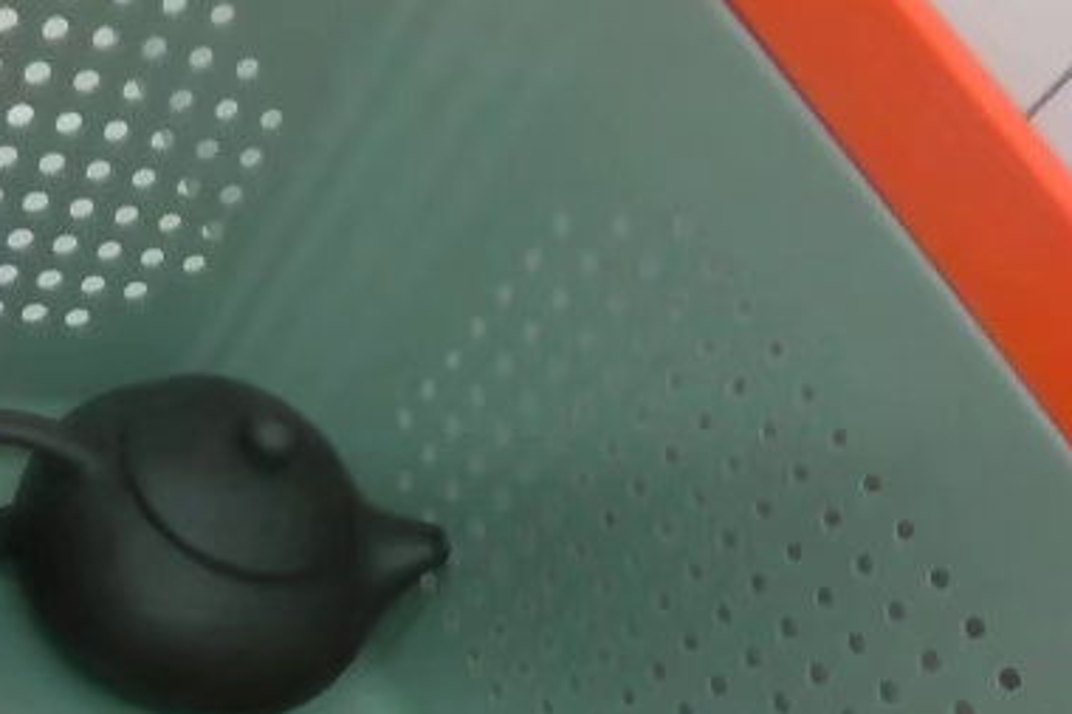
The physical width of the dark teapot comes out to 8.3 centimetres.
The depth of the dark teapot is 34.4 centimetres.
